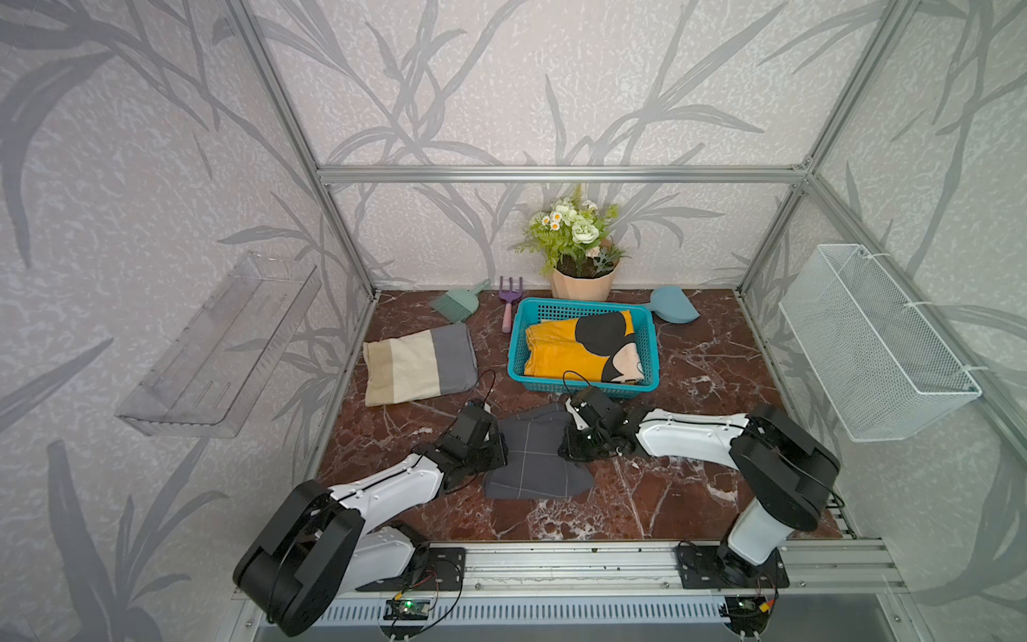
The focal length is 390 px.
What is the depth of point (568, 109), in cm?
87.6
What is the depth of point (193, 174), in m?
0.649
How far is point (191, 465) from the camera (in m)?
0.651
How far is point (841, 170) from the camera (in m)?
0.884
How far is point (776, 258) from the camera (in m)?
1.129
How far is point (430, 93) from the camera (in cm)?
84.6
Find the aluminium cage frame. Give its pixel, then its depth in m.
(1013, 407), 0.558 m
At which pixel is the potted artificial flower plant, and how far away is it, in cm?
(569, 244), 92.3 cm
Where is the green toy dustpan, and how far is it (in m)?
(457, 306), 1.184 m
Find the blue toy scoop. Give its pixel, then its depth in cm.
(671, 304), 119.1 cm
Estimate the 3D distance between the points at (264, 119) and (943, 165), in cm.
126.9
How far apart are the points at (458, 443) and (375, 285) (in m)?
0.751
